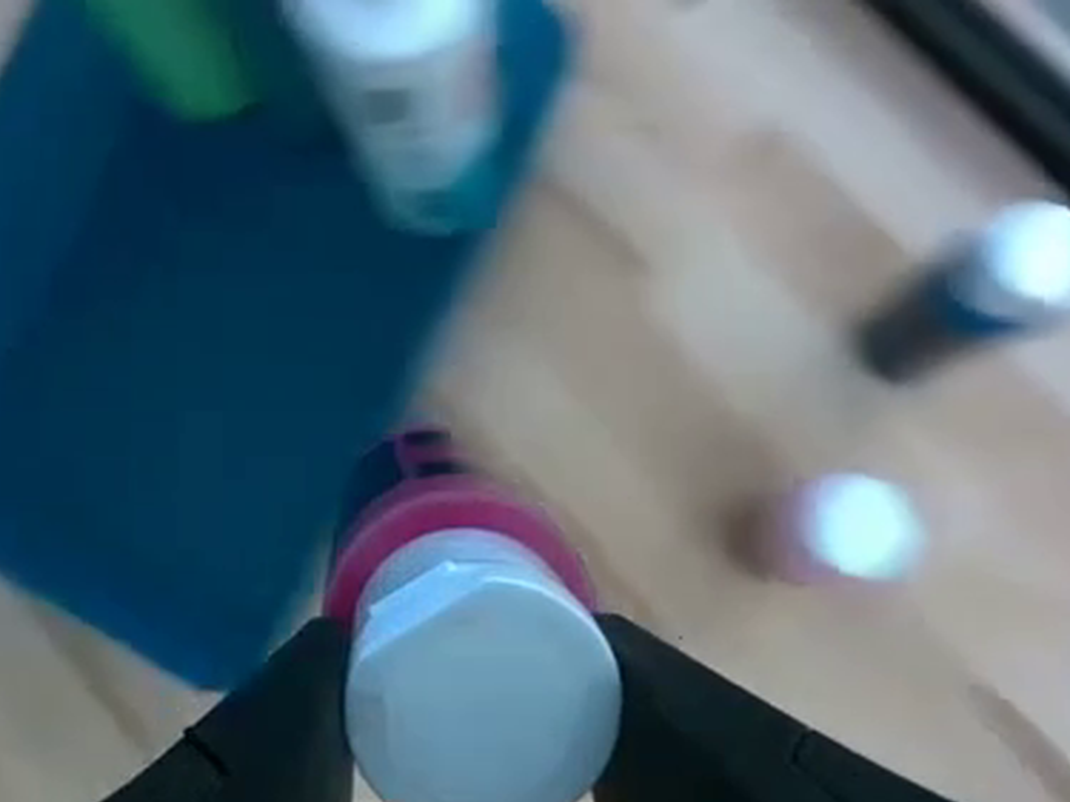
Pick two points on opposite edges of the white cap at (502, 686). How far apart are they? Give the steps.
True size ≈ 2.7 cm
Endpoints: (349, 671), (619, 698)
Apparent size = √((619 - 349)² + (698 - 671)²) = 271 px
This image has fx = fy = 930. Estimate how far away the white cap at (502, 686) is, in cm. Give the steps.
Depth = focal length × true size / apparent size = 930 × 2.7 / 271 = 9.3 cm
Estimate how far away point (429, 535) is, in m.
0.11
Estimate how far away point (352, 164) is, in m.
0.38
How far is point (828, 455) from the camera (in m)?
0.34
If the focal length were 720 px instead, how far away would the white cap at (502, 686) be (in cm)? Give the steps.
Depth = focal length × true size / apparent size = 720 × 2.7 / 271 = 7.2 cm
